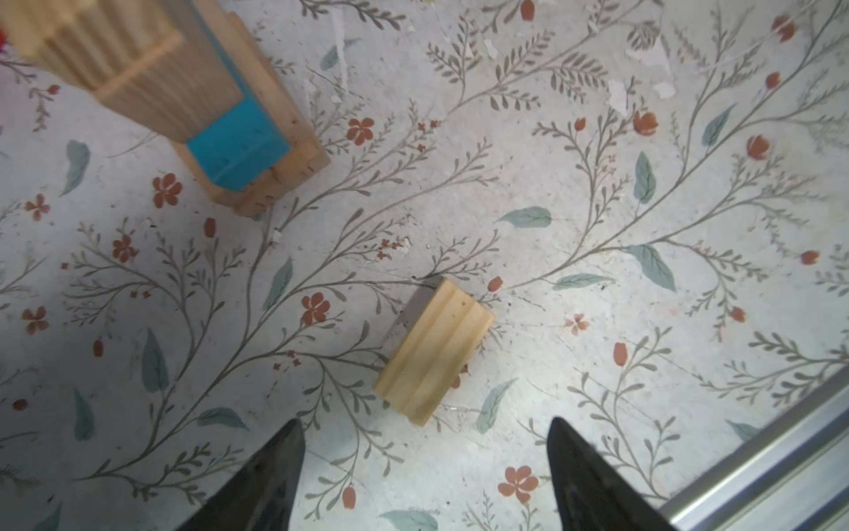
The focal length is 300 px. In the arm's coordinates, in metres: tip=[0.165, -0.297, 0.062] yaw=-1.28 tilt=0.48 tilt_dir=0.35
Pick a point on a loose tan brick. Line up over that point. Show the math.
Loose tan brick: at (435, 352)
Where the gripper would land: (425, 385)
Gap right in the picture ≈ 0.005 m
Gap up in the picture ≈ 0.014 m
Picture right, in the arm's axes = (cos(yaw), sin(yaw)) = (cos(-1.28), sin(-1.28)) = (0.287, -0.958)
Picture up, in the arm's axes = (-sin(yaw), cos(yaw)) = (0.958, 0.287)
Move = gap right · picture right + gap up · picture up = 0.005 · (0.287, -0.958) + 0.014 · (0.958, 0.287) = (0.015, -0.001) m
Goal = tip + move = (0.165, -0.297) + (0.015, -0.001) = (0.180, -0.298) m
Distance to move = √(0.015² + (-0.001)²) = 0.015 m
Already lined up (within 0.02 m)? 0.015 < 0.02, so yes
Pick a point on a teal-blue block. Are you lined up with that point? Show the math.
Teal-blue block: at (238, 148)
Where the gripper would land: (425, 385)
Gap right in the picture ≈ -0.066 m
Gap up in the picture ≈ 0.092 m
Picture right, in the arm's axes = (cos(yaw), sin(yaw)) = (cos(-1.28), sin(-1.28)) = (0.287, -0.958)
Picture up, in the arm's axes = (-sin(yaw), cos(yaw)) = (0.958, 0.287)
Move = gap right · picture right + gap up · picture up = -0.066 · (0.287, -0.958) + 0.092 · (0.958, 0.287) = (0.069, 0.090) m
Goal = tip + move = (0.165, -0.297) + (0.069, 0.090) = (0.234, -0.207) m
Distance to move = √(0.069² + 0.090²) = 0.113 m
Lined up (within 0.02 m)? 0.113 ≥ 0.02, so no
